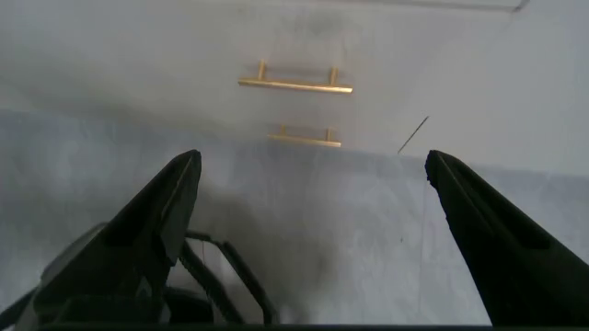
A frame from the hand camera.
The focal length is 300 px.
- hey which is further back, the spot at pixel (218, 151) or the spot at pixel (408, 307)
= spot at pixel (218, 151)
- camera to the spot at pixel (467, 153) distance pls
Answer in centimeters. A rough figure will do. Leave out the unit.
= 53
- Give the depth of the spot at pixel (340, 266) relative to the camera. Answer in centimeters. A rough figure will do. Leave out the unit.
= 69
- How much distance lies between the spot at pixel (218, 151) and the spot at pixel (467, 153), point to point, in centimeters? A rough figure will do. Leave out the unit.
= 55
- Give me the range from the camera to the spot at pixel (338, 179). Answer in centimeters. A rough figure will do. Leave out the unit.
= 72
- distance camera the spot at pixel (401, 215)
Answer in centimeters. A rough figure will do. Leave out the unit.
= 69
